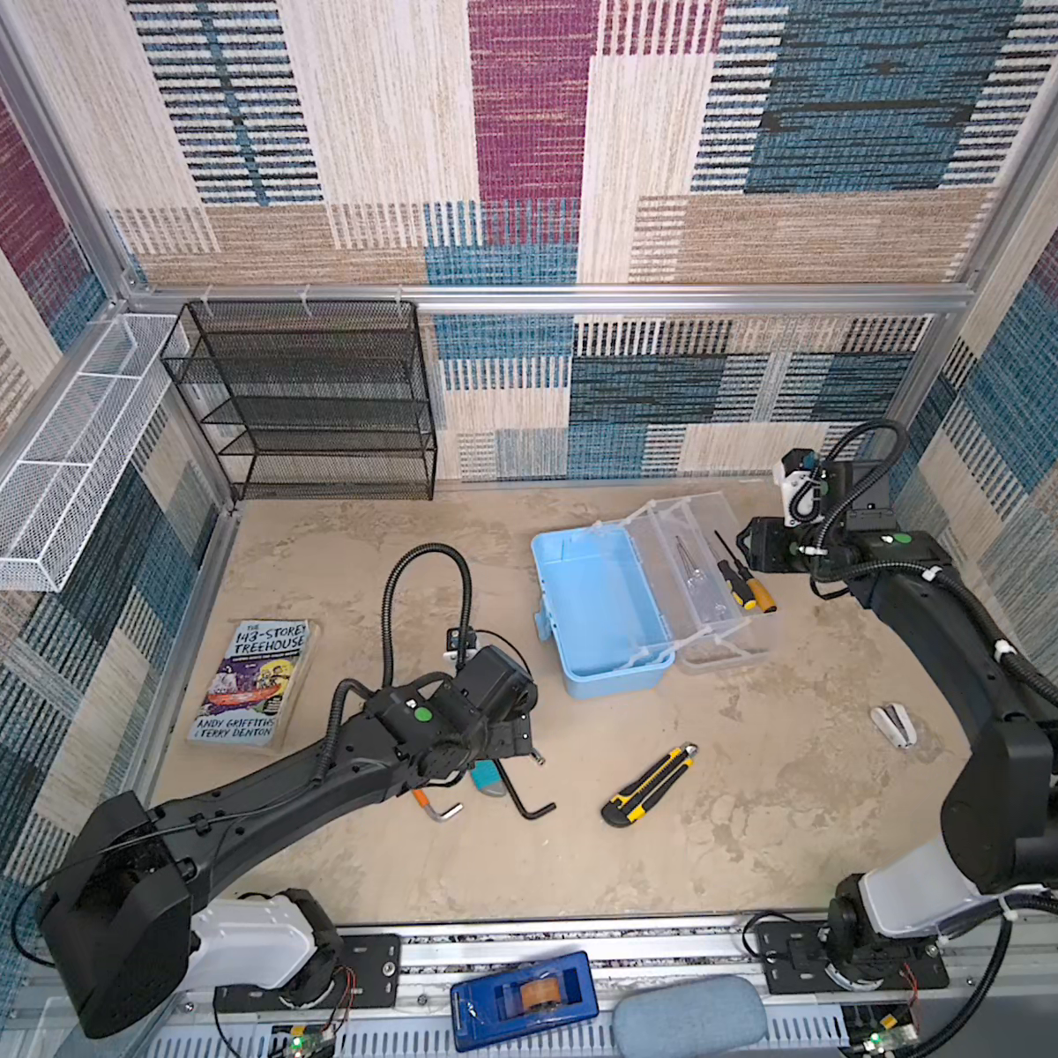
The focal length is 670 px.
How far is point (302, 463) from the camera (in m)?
1.21
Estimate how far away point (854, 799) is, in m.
0.87
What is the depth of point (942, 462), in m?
1.06
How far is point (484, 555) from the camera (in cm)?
113.3
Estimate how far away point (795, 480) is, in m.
0.80
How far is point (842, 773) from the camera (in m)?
0.90
